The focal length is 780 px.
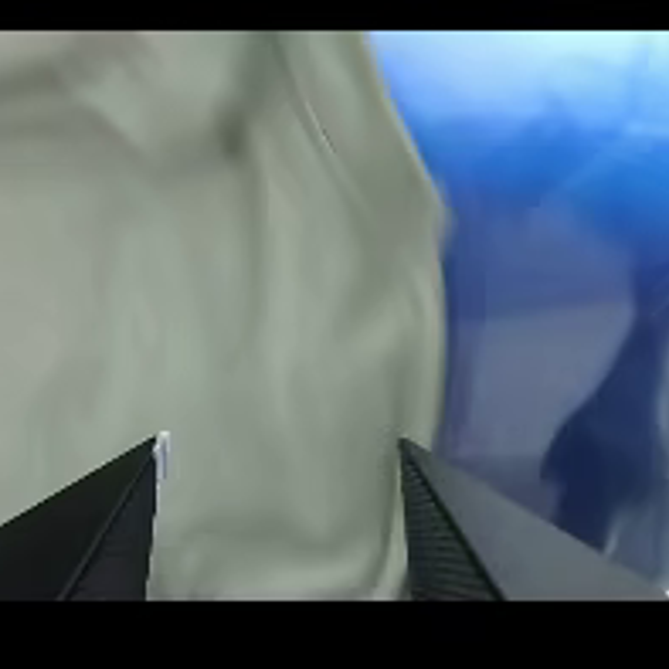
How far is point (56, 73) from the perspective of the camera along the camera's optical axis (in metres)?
0.297

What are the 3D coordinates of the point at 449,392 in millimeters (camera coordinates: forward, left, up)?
(291, -42, -21)

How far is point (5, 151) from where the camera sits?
0.320m

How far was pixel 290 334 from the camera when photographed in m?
0.306

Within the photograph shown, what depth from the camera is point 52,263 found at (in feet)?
1.092

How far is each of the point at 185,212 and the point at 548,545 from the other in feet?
0.670

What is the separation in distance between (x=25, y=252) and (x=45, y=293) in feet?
0.065

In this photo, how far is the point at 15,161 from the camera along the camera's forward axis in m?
0.320

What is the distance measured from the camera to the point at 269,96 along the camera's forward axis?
274mm

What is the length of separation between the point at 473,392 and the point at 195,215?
0.125 metres

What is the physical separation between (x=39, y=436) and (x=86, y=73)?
179 millimetres

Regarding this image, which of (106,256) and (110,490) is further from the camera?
(106,256)

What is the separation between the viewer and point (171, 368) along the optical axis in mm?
331

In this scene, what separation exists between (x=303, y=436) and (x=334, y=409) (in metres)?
0.020

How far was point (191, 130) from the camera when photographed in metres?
0.289

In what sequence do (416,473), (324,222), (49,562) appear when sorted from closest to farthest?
(49,562)
(416,473)
(324,222)

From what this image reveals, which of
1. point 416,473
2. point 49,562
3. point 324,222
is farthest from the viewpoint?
point 324,222

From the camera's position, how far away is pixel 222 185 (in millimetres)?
293

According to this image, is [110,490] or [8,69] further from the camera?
[8,69]

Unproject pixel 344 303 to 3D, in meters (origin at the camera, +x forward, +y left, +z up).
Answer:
(0.294, -0.004, 0.011)

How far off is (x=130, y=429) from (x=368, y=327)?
0.130 m

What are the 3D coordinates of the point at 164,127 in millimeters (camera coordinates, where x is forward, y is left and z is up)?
(292, 64, 78)

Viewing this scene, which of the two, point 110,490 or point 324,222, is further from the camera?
point 324,222
